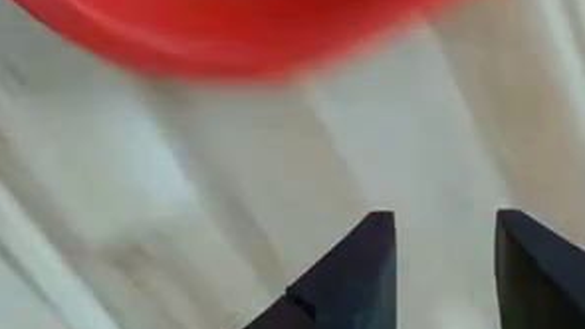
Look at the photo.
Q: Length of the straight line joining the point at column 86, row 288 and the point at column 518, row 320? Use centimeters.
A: 15.6
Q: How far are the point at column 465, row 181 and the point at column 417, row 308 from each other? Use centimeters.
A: 5.1
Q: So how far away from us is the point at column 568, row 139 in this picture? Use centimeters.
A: 22.0
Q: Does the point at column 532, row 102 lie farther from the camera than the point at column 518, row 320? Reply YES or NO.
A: YES
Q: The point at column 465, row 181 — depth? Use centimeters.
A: 21.9
